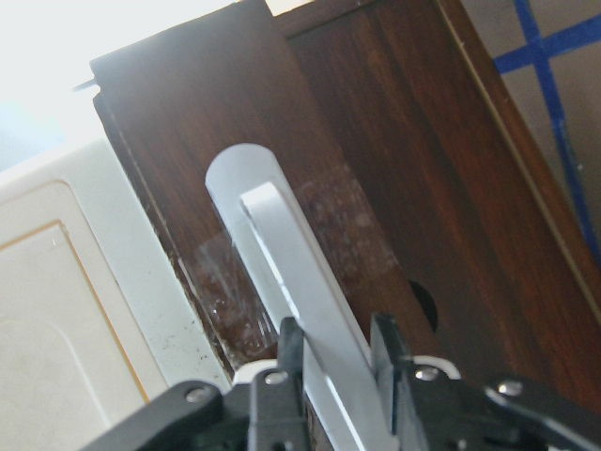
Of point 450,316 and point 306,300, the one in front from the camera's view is point 306,300.
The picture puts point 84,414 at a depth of 21.4 centimeters.
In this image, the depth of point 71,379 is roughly 21.5 centimeters.
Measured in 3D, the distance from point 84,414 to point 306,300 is 14.9 centimeters.
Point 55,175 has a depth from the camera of 22.1 centimeters.
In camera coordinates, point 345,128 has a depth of 23.6 centimeters.
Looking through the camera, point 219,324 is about 16.9 centimeters away.
